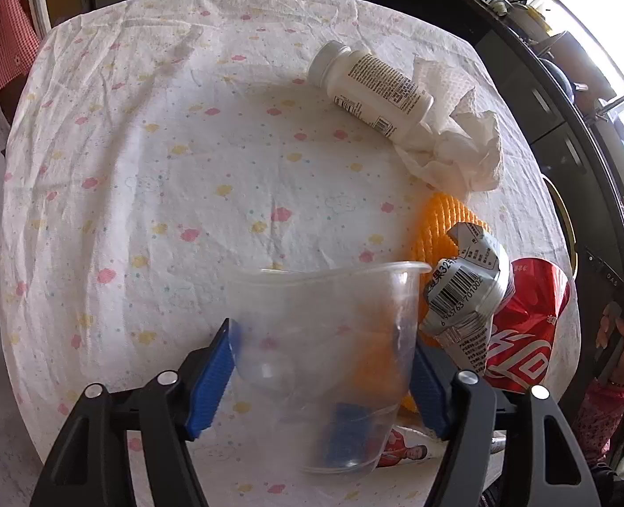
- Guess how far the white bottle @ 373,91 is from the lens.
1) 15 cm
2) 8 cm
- 1) 15 cm
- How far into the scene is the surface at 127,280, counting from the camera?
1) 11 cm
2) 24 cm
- 1) 11 cm
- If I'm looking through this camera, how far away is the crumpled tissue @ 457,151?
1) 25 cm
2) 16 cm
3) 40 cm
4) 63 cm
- 2) 16 cm
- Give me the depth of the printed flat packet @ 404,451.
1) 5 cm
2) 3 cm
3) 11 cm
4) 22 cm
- 3) 11 cm
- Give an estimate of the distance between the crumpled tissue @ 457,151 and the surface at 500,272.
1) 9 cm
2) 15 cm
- 1) 9 cm
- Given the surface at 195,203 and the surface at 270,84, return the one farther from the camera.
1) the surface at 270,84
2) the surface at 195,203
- 1) the surface at 270,84
